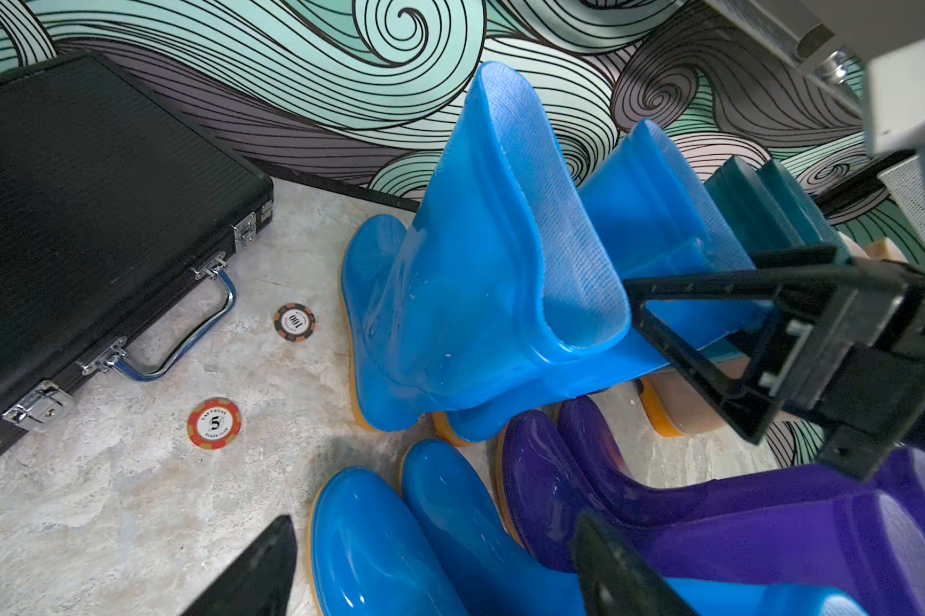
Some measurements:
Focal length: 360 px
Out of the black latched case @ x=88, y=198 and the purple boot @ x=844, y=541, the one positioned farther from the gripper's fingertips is the black latched case.
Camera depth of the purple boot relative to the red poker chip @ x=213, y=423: closer.
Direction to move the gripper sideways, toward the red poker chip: left.
